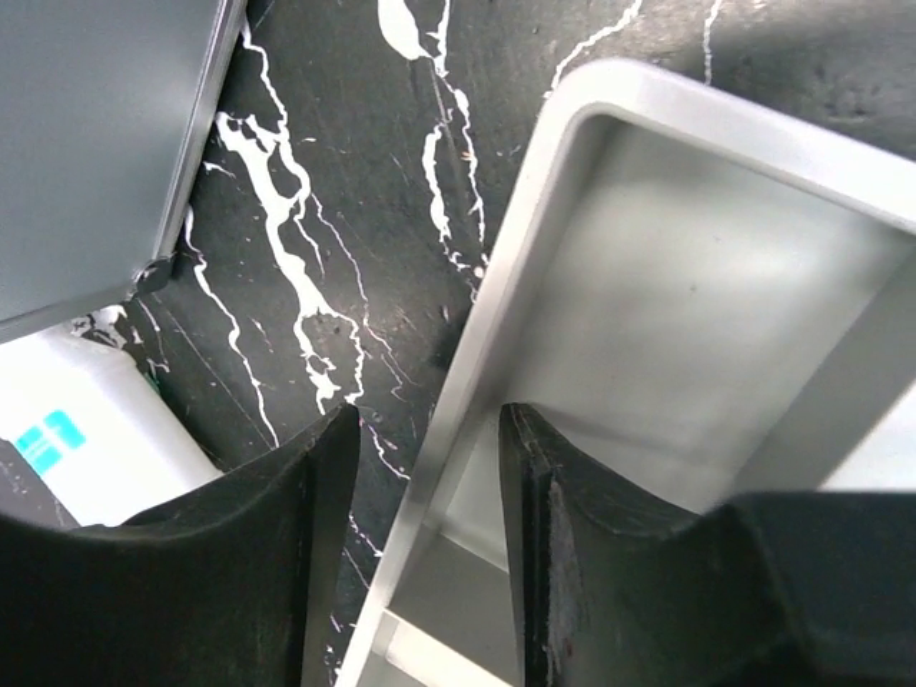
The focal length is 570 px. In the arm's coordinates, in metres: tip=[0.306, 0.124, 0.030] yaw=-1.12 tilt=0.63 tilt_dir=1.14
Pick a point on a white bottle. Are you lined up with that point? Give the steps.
White bottle: pixel (83, 418)
Where the gripper would land if lowered vertically: (452, 387)
Error right in the picture ≈ -0.116 m
Error up in the picture ≈ -0.020 m
Picture right, in the arm's axes = (cos(yaw), sin(yaw)) = (cos(-1.12), sin(-1.12)) = (0.436, -0.900)
Picture up, in the arm's axes = (-sin(yaw), cos(yaw)) = (0.900, 0.436)
Move = error right × picture right + error up × picture up = -0.116 × (0.436, -0.900) + (-0.020) × (0.900, 0.436) = (-0.069, 0.096) m
Goal = tip + move = (0.306, 0.124) + (-0.069, 0.096) = (0.237, 0.220) m
Distance to move = √((-0.069)² + 0.096²) = 0.118 m
Lined up (within 0.02 m)? 0.118 ≥ 0.02, so no
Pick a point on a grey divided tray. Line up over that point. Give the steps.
Grey divided tray: pixel (697, 299)
Where the gripper would land if lowered vertically: (452, 387)
Error right in the picture ≈ 0.060 m
Error up in the picture ≈ 0.035 m
Picture right, in the arm's axes = (cos(yaw), sin(yaw)) = (cos(-1.12), sin(-1.12)) = (0.436, -0.900)
Picture up, in the arm's axes = (-sin(yaw), cos(yaw)) = (0.900, 0.436)
Move = error right × picture right + error up × picture up = 0.060 × (0.436, -0.900) + 0.035 × (0.900, 0.436) = (0.058, -0.039) m
Goal = tip + move = (0.306, 0.124) + (0.058, -0.039) = (0.364, 0.085) m
Distance to move = √(0.058² + (-0.039)²) = 0.070 m
Lined up already (within 0.02 m)? 0.070 ≥ 0.02, so no
